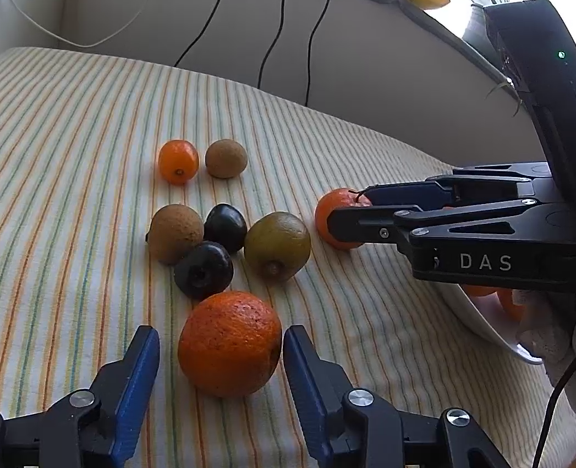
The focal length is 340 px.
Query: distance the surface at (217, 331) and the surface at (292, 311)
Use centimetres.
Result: 6.1 cm
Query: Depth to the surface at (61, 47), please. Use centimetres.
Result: 37.1 cm
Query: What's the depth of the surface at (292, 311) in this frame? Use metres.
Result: 0.156 m
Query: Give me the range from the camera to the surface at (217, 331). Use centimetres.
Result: 10.0 cm
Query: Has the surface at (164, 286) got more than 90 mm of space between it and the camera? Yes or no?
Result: yes
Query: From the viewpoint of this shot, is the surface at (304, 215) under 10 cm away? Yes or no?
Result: no
